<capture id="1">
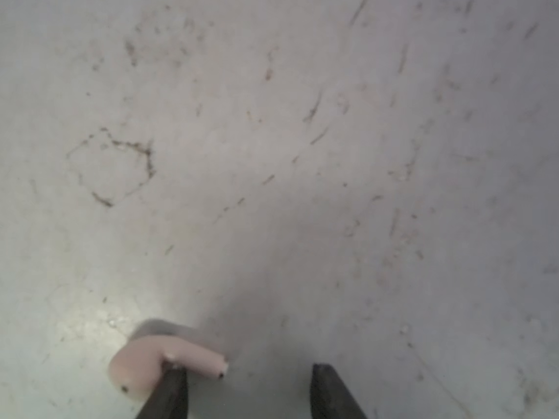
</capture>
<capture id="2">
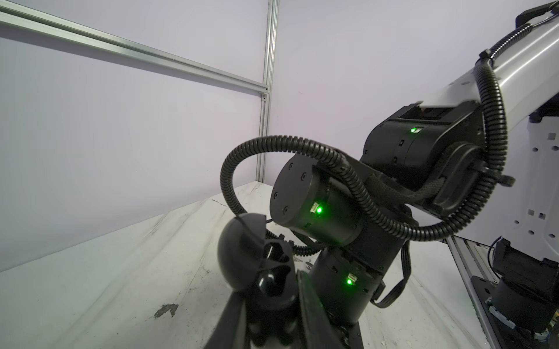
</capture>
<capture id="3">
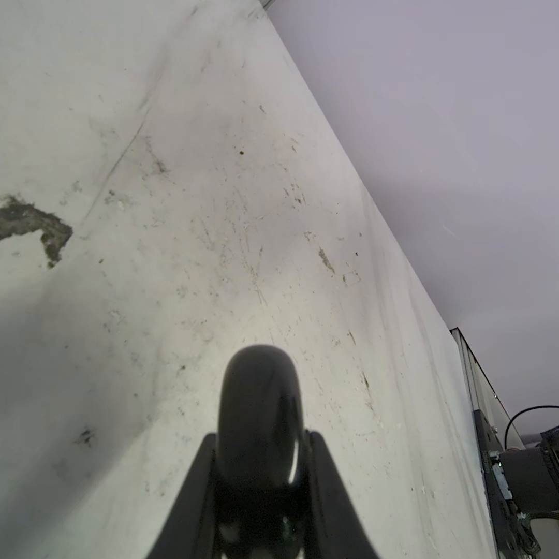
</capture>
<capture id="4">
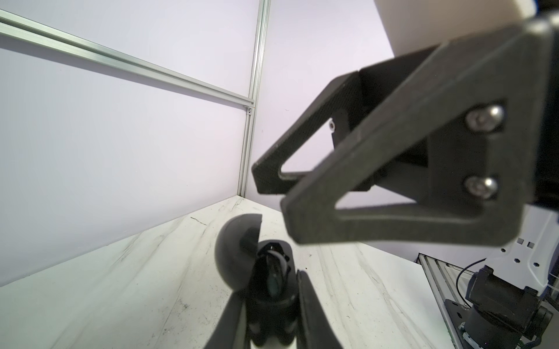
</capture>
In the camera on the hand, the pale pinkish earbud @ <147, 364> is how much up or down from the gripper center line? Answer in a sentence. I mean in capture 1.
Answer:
In tool coordinates, the vertical delta from the gripper's pointing axis to the pale pinkish earbud @ <147, 364> is 0.004 metres up.
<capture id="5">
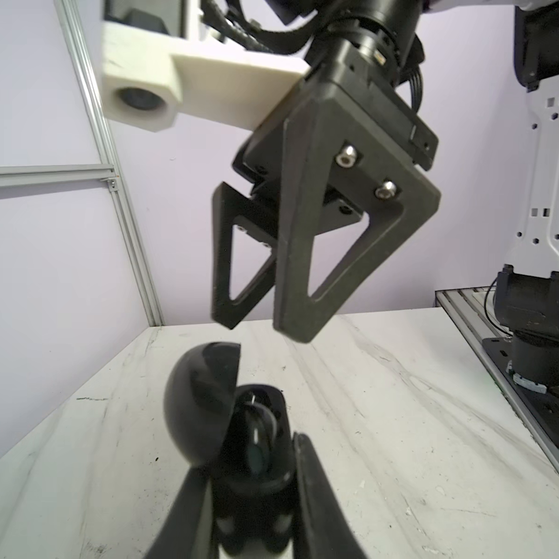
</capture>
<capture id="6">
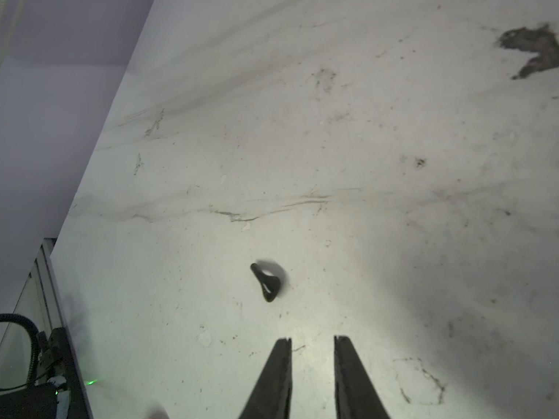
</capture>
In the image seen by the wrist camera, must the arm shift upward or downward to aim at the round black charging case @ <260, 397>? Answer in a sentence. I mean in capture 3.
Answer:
In image space, the end effector points at the round black charging case @ <260, 397> after moving up.
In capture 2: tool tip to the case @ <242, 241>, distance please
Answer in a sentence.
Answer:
The case @ <242, 241> is located 0.031 metres from the end effector's fingertips.
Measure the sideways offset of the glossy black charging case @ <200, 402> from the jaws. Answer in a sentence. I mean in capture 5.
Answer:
For the fingers to line up with the glossy black charging case @ <200, 402>, the hand should shift 0.015 metres to the left.
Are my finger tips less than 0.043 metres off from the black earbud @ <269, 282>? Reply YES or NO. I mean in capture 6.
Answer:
NO
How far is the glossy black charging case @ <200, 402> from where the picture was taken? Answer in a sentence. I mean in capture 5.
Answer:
The picture puts the glossy black charging case @ <200, 402> at a depth of 0.083 metres.
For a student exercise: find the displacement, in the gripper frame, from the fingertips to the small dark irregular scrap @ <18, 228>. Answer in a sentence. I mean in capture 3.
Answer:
For the tool tip to get to the small dark irregular scrap @ <18, 228>, move it 0.089 metres to the left, 0.039 metres up and 0.055 metres forward.
